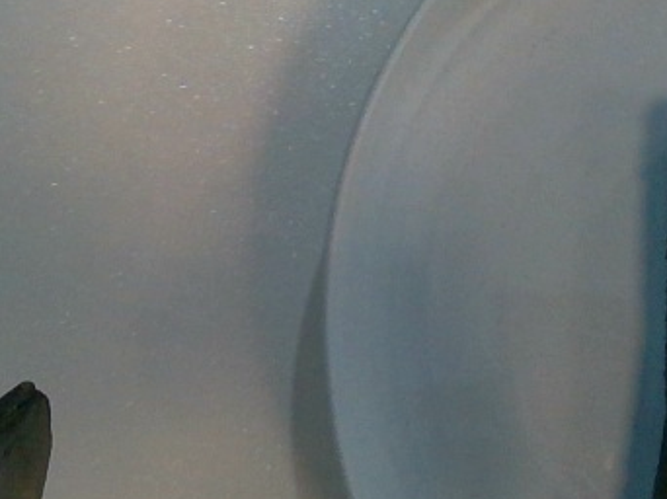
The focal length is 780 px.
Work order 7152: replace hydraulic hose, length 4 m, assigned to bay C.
Operator: From this vantage point, how far off is the plate at (511, 225)? [millimetres] Number only.
Robot: 159
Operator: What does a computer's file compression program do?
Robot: It makes files smaller so they take up less storage and are quicker to send.
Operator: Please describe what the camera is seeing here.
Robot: This is a close view of a pale, speckled surface with a large, round, plain item resting on it at the right. Soft shadows fall across both, and a dark tip pokes in at the lower left. The picture is dim and slightly grainy.
Operator: Tell me the distance from the viewpoint to the spot at pixel (406, 425). [millimetres] Number only.
Robot: 152
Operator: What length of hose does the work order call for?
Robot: 4 m
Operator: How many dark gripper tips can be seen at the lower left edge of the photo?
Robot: There is one dark tip at the lower left edge.
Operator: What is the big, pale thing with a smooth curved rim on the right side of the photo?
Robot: A plate
Operator: Straight-line distance, the spot at pixel (627, 431) to the plate at (511, 225)? [millimetres] Number only.
Robot: 47
Operator: how far away is the spot at pixel (550, 266) from the camera in this shot
[millimetres] Number only.
Robot: 159
